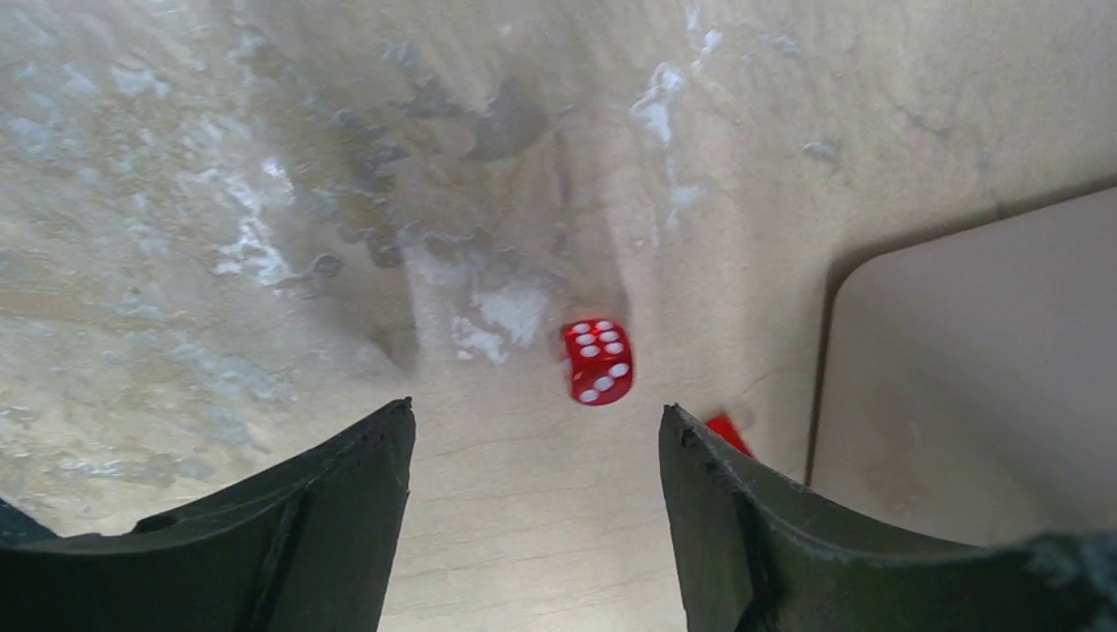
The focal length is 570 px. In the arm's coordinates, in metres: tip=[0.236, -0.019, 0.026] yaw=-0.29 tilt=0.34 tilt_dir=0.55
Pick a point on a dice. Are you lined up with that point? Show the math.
Dice: pixel (594, 339)
Where the gripper would land: (523, 367)
Gap right in the image ≈ 0.019 m
Gap up in the image ≈ 0.013 m
Image right, in the arm's axes = (cos(yaw), sin(yaw)) = (cos(-0.29), sin(-0.29)) = (0.958, -0.286)
Image up, in the arm's axes = (-sin(yaw), cos(yaw)) = (0.286, 0.958)
Move = gap right × image right + gap up × image up = 0.019 × (0.958, -0.286) + 0.013 × (0.286, 0.958) = (0.022, 0.007) m
Goal = tip + move = (0.236, -0.019) + (0.022, 0.007) = (0.258, -0.012) m
Length of the move = √(0.022² + 0.007²) = 0.023 m
Lined up (within 0.02 m)? 0.023 ≥ 0.02, so no
